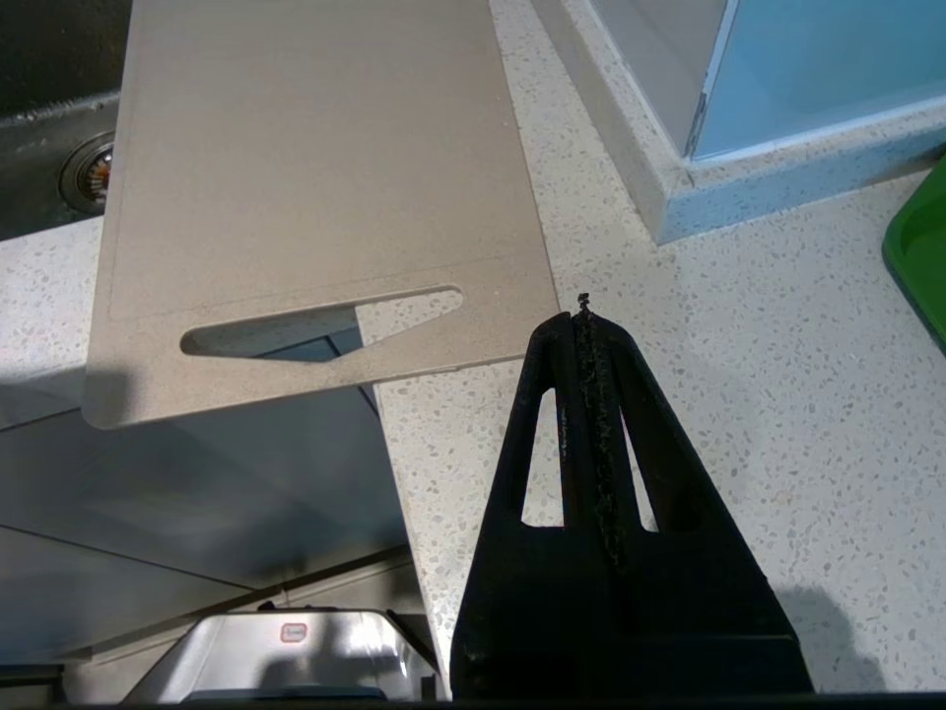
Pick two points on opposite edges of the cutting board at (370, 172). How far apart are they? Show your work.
Physical size ≈ 24.6 cm
Edge pixels: (106, 218), (521, 147)
Size in the image = √((521 - 106)² + (218 - 147)²) = 421 px
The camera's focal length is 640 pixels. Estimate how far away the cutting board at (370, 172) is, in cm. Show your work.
Depth = focal length · physical size / size in the image = 640 · 24.6 / 421 = 37.4 cm
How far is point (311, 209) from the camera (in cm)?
36.4
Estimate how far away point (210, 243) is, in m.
0.358
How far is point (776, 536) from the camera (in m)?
0.281
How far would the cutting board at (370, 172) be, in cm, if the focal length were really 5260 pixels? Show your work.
Depth = focal length · physical size / size in the image = 5260 · 24.6 / 421 = 307.4 cm
